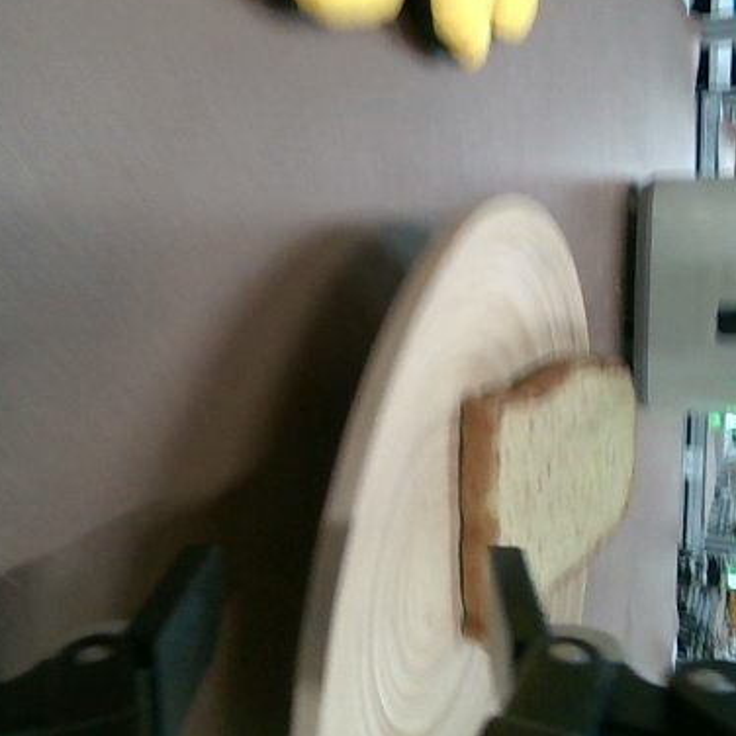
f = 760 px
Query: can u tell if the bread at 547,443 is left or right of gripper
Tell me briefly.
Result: Should be right.
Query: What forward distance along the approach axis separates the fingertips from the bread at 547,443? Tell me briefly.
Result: Approximately 0.188 m.
